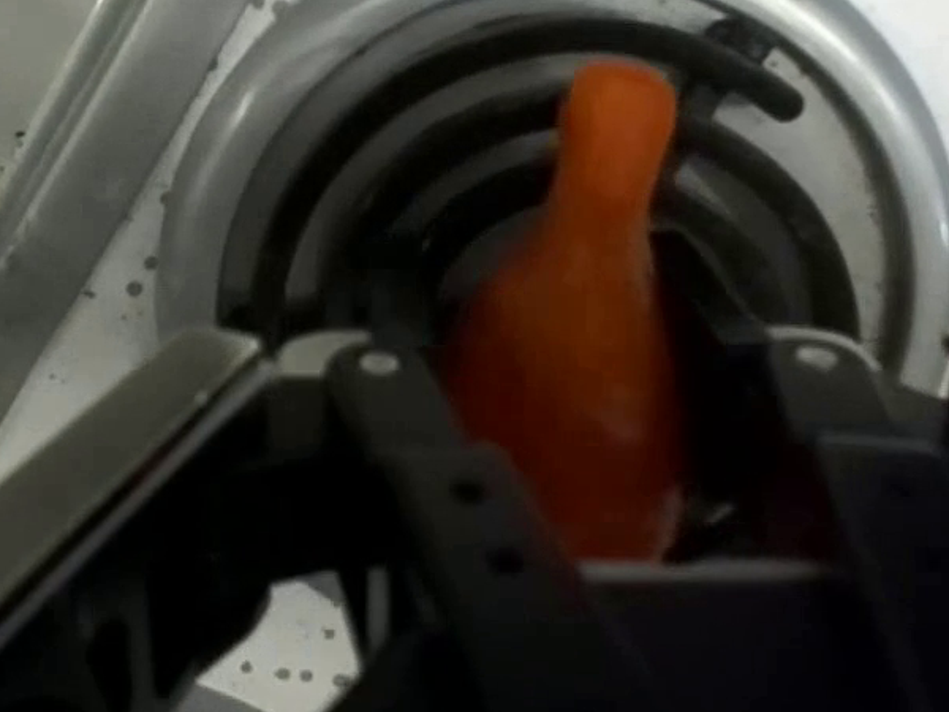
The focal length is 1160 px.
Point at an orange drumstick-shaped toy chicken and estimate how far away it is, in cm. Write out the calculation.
Pixel: (560, 380)
Endpoints: (463, 313), (660, 309)
Apparent size = √((660 − 463)² + (313 − 309)²) = 197 px
Actual size ≈ 2.8 cm
Depth = focal length × actual size ÷ apparent size = 1160 × 2.8 ÷ 197 = 16.5 cm
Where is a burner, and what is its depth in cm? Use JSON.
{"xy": [364, 174], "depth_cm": 18.4}
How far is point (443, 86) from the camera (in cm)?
18.1
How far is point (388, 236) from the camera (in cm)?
18.5
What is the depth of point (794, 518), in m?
0.114
